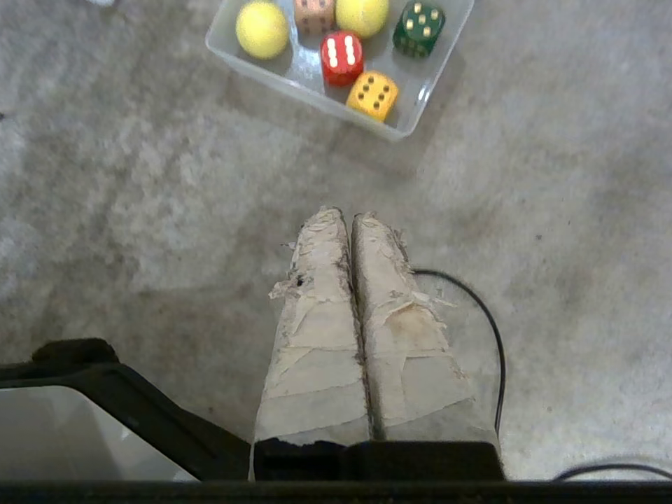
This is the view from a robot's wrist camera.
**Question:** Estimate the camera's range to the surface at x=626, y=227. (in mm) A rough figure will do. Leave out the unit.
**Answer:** 573

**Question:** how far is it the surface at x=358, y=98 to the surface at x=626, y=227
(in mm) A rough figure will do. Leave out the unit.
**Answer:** 367

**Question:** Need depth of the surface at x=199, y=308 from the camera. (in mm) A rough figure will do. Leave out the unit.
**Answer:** 580

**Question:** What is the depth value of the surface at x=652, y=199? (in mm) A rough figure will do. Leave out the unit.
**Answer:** 573

